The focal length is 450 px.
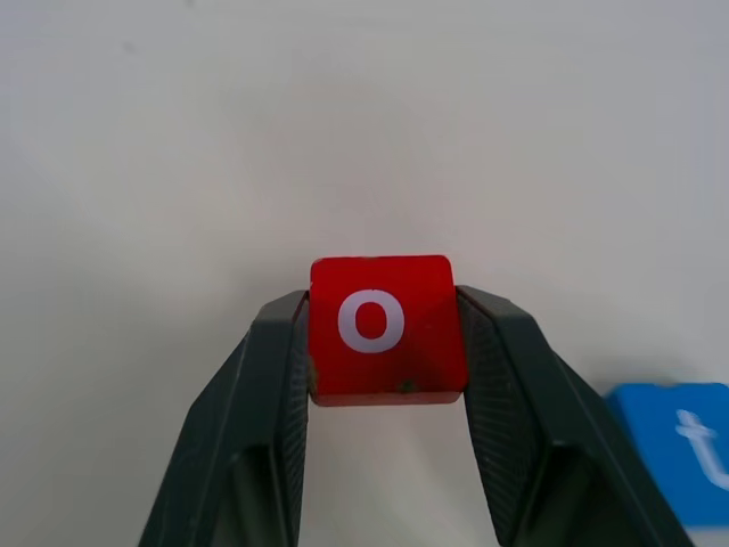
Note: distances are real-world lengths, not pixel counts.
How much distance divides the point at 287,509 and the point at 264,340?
0.025m

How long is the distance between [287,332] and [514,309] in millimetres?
40

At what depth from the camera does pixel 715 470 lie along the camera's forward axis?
10.1cm

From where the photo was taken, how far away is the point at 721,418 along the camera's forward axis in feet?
0.357

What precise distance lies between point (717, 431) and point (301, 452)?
0.332ft

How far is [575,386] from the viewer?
6.4 centimetres

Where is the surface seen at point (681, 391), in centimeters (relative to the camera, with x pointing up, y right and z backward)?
(-3.0, 8.2, -11.3)

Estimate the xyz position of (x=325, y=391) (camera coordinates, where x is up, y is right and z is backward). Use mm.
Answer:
(-23, -6, -88)

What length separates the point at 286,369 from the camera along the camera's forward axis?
2.61 inches

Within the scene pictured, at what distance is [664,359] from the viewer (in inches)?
4.63

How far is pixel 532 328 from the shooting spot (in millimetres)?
73

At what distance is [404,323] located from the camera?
0.094 meters

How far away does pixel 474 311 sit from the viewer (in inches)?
3.36

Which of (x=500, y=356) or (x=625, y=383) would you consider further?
(x=625, y=383)

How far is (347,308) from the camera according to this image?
96 mm

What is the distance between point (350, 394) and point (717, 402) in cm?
9.5

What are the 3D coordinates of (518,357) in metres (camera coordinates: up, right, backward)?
(-0.013, 0.024, -0.067)

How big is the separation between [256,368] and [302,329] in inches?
0.82
